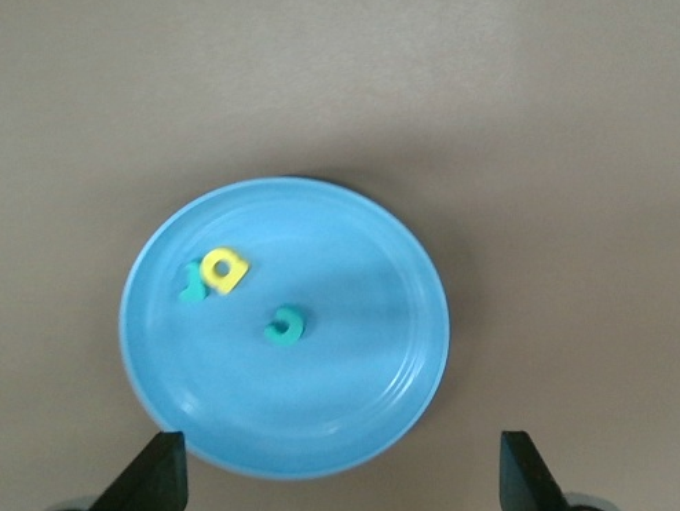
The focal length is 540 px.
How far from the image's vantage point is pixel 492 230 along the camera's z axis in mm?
337

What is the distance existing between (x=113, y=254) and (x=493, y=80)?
0.259m

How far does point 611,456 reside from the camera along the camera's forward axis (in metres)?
0.383

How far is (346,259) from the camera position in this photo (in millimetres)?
337

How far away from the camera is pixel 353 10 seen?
30.4cm

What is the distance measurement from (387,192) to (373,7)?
0.108 metres

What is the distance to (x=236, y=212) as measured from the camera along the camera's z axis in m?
0.328

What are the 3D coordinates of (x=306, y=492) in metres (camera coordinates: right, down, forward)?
(-0.024, 0.172, 0.395)

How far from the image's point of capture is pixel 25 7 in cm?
30.8

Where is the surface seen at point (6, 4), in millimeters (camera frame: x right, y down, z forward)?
(-187, -141, 308)

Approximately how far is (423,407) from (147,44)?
0.903ft

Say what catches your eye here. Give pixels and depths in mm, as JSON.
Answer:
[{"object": "blue plate", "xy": [348, 416], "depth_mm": 362}]

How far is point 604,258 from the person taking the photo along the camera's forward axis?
339mm

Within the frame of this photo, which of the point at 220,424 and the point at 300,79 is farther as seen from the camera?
the point at 220,424

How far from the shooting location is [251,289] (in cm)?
34.4

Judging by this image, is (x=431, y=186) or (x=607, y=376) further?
(x=607, y=376)

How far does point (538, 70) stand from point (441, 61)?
0.059m
